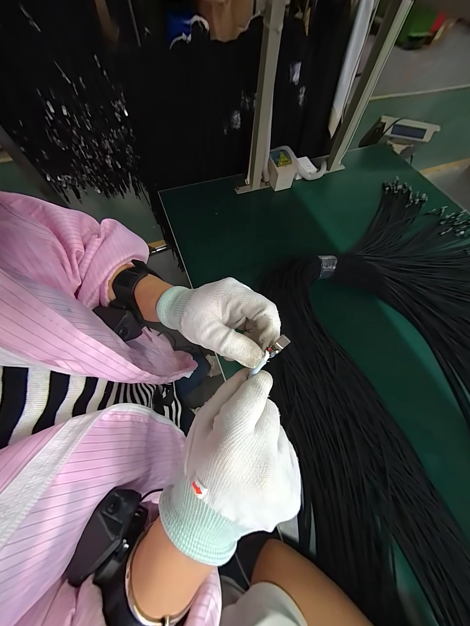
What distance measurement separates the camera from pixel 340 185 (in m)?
0.799

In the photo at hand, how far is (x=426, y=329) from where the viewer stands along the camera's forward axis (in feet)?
1.776

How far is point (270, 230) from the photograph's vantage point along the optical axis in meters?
0.702

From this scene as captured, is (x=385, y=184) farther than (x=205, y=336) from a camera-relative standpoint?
Yes

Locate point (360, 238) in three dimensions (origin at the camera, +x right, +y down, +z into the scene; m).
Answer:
(0.412, -0.244, 0.681)

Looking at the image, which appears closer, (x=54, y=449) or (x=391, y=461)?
(x=54, y=449)

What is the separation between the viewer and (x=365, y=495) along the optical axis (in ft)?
1.265

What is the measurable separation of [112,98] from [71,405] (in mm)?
845

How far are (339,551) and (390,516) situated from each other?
115 millimetres

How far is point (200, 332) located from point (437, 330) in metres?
0.669

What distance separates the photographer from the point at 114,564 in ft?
0.503

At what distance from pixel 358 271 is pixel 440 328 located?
25.2cm

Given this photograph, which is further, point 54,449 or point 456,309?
point 456,309

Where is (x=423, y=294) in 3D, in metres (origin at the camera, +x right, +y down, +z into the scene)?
(0.527, -0.053, 0.583)

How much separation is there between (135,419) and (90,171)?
0.810 meters

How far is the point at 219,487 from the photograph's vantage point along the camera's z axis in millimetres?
116

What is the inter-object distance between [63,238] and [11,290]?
144 millimetres

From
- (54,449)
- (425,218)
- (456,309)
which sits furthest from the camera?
(425,218)

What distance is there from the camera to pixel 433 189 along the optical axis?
78.1 centimetres

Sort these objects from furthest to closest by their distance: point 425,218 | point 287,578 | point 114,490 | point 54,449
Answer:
1. point 425,218
2. point 287,578
3. point 114,490
4. point 54,449

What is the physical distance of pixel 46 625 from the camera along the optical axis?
14.1 centimetres

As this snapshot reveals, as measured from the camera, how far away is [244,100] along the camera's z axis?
77.5 centimetres

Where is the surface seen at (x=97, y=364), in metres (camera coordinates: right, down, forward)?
(-0.098, 0.037, 0.149)
